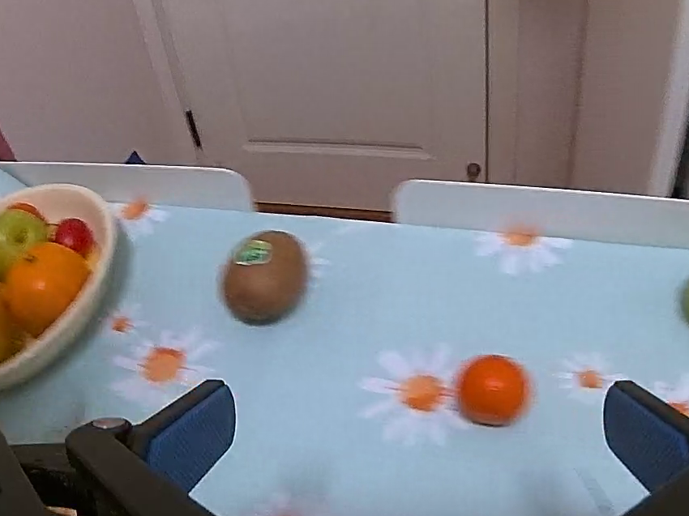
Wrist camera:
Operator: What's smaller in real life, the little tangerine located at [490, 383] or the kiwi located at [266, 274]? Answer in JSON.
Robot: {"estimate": "little tangerine"}
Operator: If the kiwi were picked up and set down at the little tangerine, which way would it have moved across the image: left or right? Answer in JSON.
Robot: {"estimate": "right"}
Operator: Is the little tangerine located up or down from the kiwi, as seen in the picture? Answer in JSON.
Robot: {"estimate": "down"}
